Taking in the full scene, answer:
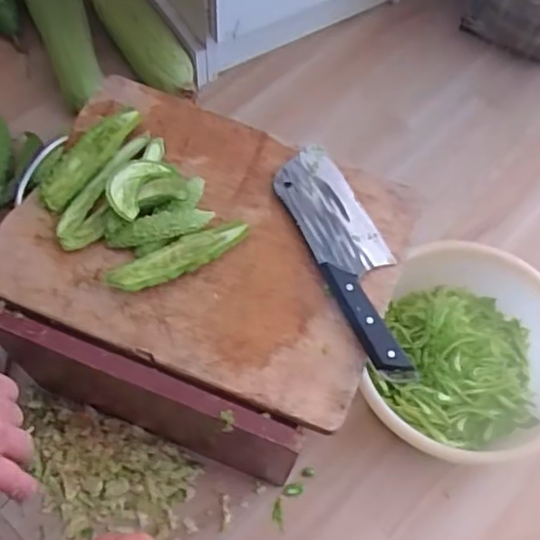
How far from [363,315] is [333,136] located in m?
0.510

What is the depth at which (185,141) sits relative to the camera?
70.7 centimetres

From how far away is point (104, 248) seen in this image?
64.4cm

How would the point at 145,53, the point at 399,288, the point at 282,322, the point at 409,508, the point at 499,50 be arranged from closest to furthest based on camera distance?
the point at 282,322
the point at 409,508
the point at 399,288
the point at 145,53
the point at 499,50

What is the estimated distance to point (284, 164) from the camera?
0.701m

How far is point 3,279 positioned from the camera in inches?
24.70

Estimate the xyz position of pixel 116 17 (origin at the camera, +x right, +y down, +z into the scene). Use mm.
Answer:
(-235, -386, 1027)

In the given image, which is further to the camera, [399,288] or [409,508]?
[399,288]

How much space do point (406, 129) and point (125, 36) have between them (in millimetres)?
468

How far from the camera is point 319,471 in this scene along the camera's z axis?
0.783 metres

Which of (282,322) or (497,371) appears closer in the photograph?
(282,322)

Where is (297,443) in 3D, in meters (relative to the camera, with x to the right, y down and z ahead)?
(0.026, 0.163, 0.576)

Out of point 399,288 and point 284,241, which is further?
point 399,288

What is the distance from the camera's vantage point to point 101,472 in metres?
0.753

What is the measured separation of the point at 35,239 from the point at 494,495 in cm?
61.8

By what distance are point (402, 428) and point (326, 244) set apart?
239 mm

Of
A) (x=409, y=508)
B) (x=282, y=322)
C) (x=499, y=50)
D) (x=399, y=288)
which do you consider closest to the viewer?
(x=282, y=322)

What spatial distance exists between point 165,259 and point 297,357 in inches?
6.40

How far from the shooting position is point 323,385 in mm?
596

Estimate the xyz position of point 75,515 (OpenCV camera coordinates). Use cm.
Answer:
(-23.1, 29.4, 74.0)

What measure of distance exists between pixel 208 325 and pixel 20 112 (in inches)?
21.77

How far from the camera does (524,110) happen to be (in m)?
1.062

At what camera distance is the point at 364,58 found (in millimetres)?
1102
